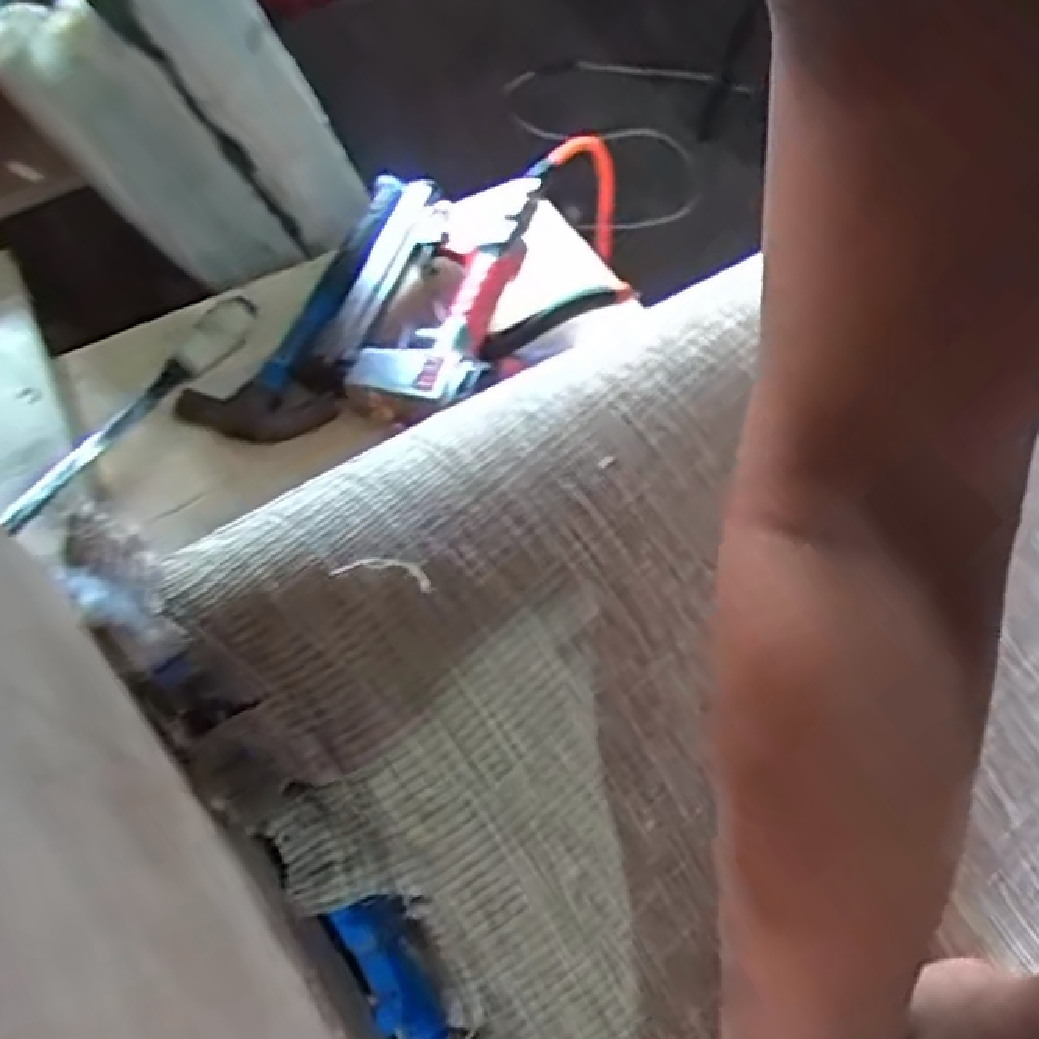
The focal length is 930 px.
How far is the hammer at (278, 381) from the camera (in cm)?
69.3
